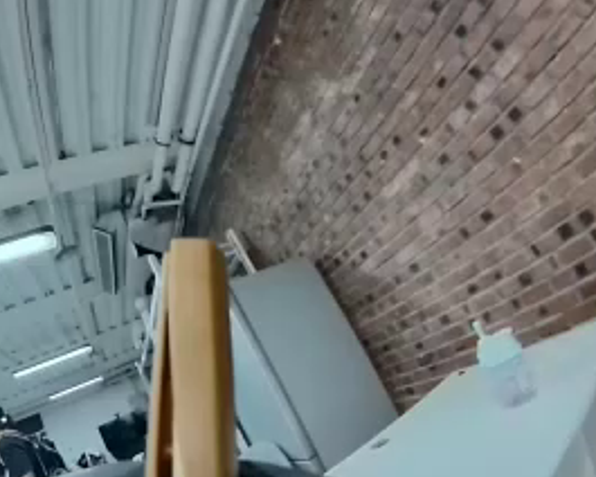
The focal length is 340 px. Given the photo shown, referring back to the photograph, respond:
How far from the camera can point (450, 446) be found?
670 mm

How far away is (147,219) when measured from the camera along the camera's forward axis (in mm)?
2605

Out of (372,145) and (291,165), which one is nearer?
(372,145)

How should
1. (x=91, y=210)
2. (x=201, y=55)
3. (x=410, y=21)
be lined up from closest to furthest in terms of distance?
(x=410, y=21), (x=201, y=55), (x=91, y=210)

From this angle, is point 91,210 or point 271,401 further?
point 91,210

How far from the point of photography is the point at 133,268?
121.90 inches

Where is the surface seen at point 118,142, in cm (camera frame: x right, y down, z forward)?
(-125.3, -73.6, 221.4)

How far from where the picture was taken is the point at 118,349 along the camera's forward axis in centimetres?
431.8

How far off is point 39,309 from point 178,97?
306.8 cm

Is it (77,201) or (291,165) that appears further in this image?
(77,201)

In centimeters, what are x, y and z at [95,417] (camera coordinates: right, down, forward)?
(-304.5, 277.5, 415.2)

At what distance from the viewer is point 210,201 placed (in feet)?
8.584

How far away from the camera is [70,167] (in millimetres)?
1962

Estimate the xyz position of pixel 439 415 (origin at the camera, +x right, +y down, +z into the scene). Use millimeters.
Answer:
(417, 470, 883)

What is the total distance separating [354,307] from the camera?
5.694 ft

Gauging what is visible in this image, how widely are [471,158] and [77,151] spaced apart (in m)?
2.291

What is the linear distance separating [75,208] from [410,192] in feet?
8.134

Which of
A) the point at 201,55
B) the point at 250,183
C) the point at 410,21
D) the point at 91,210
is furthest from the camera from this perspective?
the point at 91,210

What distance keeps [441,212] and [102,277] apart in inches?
121.47

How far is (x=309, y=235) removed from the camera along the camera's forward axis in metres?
1.872

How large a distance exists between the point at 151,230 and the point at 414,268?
7.094 ft

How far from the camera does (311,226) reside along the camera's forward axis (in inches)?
72.44

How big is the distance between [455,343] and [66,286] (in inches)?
149.29
